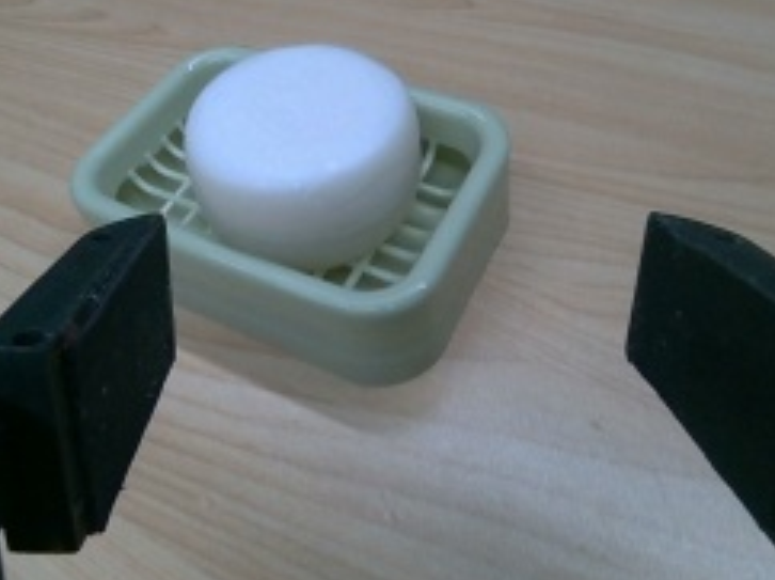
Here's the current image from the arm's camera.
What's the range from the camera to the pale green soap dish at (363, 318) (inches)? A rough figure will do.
approximately 7 in

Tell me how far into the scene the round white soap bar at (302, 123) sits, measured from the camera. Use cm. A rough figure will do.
approximately 18 cm

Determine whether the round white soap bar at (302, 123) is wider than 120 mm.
no

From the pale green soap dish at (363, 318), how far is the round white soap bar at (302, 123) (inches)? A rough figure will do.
approximately 2 in

